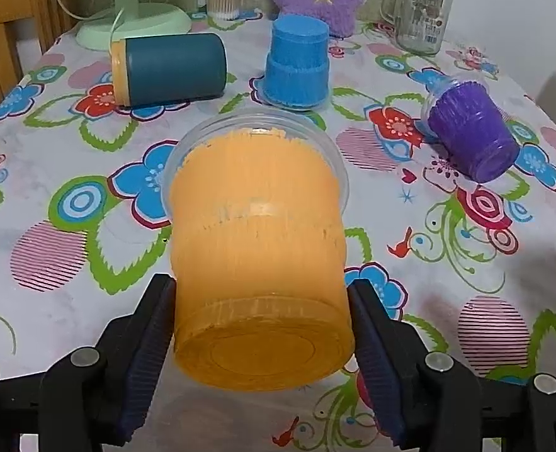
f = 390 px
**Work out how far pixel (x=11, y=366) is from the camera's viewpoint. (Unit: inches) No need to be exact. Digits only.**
7

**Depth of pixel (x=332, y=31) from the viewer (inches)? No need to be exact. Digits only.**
21

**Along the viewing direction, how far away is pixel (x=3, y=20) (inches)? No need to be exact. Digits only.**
19

